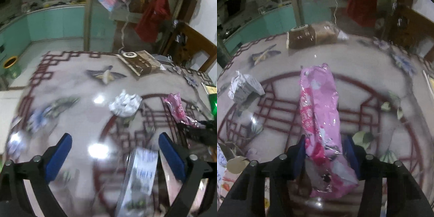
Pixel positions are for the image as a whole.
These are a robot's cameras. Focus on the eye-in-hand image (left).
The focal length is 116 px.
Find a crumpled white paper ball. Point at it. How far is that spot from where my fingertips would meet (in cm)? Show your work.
Where the fingertips would meet: pixel (115, 132), depth ≈ 13.1 cm
Crumpled white paper ball: pixel (125, 104), depth ≈ 25.6 cm
Ahead = object depth - fingertip depth = 25.6 - 13.1 = 12.5 cm
Right of the fingertips ≈ 2.1 cm
Down from the fingertips ≈ -3.0 cm
Straight-line distance = sqrt(ahead^2 + right^2 + down^2) = sqrt(12.5^2 + 2.1^2 + (-3.0)^2) = 13.0 cm
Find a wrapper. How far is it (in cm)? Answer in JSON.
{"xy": [176, 106], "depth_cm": 28.8}
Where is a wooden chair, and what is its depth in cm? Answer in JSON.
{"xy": [197, 47], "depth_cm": 55.5}
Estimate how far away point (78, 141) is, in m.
0.23
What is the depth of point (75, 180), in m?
0.18
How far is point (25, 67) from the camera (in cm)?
136.2
